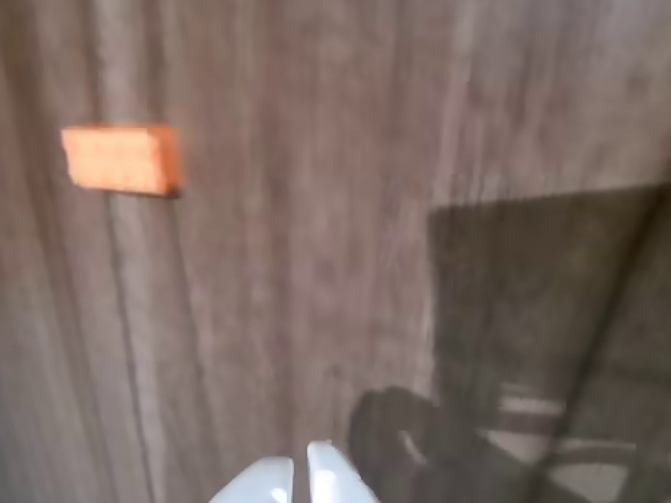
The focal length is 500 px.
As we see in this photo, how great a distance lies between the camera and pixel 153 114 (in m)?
0.144

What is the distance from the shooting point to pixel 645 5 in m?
0.098

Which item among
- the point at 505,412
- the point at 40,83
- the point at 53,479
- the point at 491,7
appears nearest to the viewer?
the point at 491,7

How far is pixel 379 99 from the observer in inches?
4.70

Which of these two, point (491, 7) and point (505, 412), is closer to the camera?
point (491, 7)

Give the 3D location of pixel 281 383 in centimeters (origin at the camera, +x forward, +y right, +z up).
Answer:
(15.9, -1.7, -4.2)

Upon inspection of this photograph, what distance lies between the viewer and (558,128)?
109mm

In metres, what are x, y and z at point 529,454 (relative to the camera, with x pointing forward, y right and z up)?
(0.134, 0.047, -0.051)

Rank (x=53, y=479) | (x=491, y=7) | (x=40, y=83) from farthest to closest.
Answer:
(x=53, y=479), (x=40, y=83), (x=491, y=7)

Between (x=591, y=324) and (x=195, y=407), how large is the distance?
0.129 m

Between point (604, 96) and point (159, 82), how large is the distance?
106mm

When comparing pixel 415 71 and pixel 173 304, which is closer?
pixel 415 71

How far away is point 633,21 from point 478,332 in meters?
0.068

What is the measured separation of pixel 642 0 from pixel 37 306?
218 mm

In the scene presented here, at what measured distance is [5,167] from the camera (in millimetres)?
179

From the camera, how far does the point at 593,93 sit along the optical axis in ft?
0.346

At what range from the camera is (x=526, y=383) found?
129mm

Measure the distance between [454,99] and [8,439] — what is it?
0.288 meters

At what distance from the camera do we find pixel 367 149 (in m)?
0.124

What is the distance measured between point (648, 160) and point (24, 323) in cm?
22.9

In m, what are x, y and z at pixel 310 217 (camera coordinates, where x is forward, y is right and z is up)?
(0.136, -0.007, 0.009)

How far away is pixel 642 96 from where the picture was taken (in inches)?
4.04
